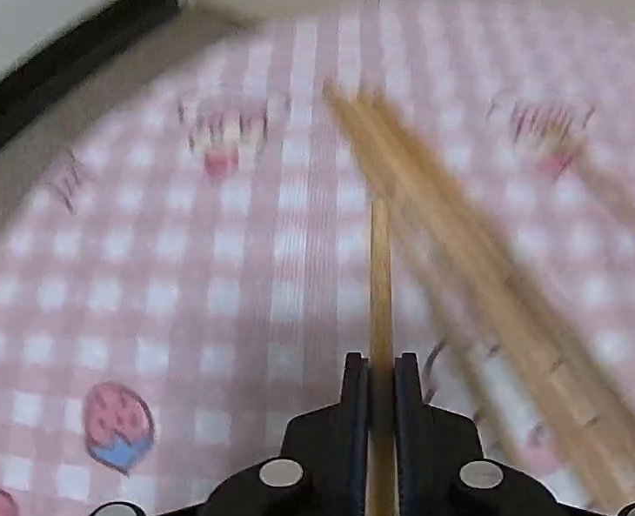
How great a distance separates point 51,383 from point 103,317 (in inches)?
1.27

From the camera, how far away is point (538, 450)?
0.160 m

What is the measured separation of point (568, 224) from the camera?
20.8 centimetres

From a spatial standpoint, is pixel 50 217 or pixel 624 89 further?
pixel 624 89

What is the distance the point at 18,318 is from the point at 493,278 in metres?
0.186

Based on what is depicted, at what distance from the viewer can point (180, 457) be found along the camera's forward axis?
163 millimetres

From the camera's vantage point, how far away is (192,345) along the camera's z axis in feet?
0.606

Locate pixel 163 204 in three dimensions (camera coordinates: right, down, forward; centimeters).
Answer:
(-6.5, -2.2, 21.9)

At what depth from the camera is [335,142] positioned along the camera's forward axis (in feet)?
0.768

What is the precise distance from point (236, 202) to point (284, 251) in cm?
3.2

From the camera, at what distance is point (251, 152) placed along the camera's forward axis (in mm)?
233

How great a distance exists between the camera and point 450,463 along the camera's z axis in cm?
8.5

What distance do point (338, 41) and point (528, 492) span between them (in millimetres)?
257

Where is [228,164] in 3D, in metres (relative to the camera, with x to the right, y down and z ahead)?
(-0.039, -0.040, 0.229)

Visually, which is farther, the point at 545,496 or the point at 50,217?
the point at 50,217

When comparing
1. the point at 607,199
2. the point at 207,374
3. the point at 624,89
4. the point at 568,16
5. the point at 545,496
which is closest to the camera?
the point at 545,496

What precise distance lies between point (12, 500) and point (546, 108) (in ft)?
0.949

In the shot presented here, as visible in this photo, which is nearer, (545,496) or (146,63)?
(545,496)

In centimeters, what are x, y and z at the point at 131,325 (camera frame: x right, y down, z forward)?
(-6.9, 2.5, 18.9)

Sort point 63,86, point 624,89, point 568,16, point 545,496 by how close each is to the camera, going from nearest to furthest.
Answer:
1. point 545,496
2. point 624,89
3. point 568,16
4. point 63,86

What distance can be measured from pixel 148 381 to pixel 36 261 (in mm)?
77

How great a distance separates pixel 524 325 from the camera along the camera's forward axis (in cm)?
18.1

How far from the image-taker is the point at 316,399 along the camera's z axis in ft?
0.571
